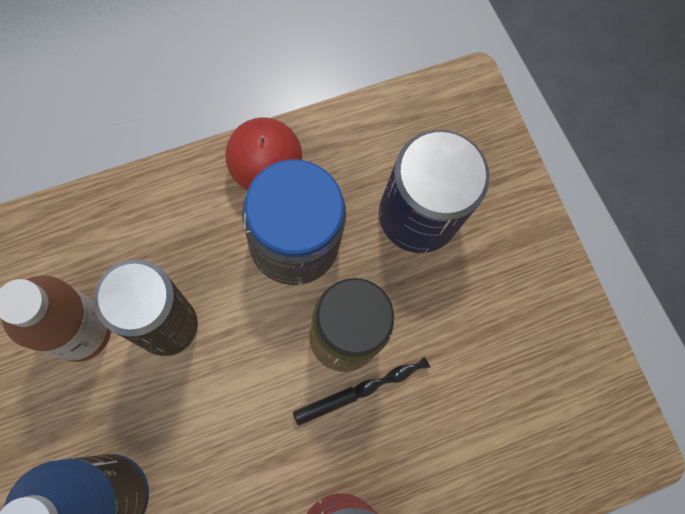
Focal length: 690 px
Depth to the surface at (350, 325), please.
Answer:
0.484 meters
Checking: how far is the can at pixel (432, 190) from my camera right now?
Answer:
0.521 meters
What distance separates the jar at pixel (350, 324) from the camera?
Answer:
0.484 meters
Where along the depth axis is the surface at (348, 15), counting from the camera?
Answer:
0.681 meters
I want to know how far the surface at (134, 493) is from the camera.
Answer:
0.508 meters
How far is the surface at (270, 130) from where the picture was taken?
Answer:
0.577 meters
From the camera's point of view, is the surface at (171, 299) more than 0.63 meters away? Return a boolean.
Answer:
false
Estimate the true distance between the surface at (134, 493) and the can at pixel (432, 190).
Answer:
0.317 meters
